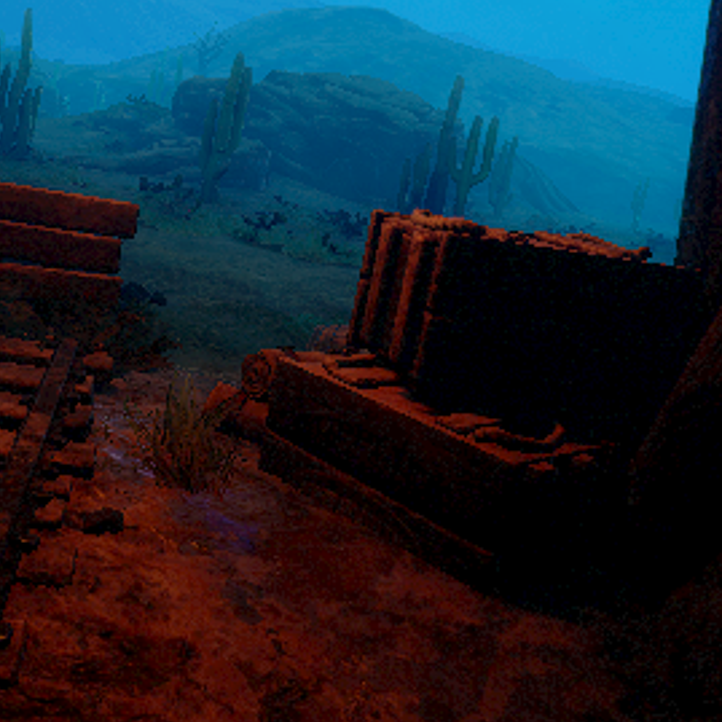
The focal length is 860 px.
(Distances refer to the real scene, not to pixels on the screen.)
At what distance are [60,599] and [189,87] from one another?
3274 cm

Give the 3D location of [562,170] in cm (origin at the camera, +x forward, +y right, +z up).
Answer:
(7572, 1616, 1645)

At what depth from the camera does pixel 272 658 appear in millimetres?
2357

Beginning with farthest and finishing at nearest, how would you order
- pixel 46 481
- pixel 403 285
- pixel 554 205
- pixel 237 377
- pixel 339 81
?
pixel 554 205 > pixel 339 81 > pixel 237 377 > pixel 403 285 > pixel 46 481

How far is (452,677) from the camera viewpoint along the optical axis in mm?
2480

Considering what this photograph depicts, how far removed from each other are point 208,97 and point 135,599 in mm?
31278

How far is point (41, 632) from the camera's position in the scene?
216 centimetres

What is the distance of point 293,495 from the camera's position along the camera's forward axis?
3372 mm

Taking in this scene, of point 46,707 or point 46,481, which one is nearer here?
point 46,707

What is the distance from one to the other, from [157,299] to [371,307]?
5.10 metres

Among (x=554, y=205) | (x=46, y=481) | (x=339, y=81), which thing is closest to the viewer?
(x=46, y=481)

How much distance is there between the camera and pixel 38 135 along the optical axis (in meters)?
30.4

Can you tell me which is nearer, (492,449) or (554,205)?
(492,449)

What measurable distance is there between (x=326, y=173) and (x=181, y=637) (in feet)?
96.5

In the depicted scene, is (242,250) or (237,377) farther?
(242,250)

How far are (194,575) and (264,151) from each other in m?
25.8

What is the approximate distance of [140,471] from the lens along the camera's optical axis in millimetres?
3299

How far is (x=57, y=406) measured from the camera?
3492 mm

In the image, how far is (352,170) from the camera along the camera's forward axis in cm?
3109

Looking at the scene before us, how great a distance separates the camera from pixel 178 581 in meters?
2.59

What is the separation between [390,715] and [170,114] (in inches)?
1380

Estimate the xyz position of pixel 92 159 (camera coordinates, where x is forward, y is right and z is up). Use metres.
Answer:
(23.41, -7.78, 5.85)

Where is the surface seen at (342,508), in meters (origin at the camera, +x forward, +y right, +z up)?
(3.28, -0.10, -0.52)
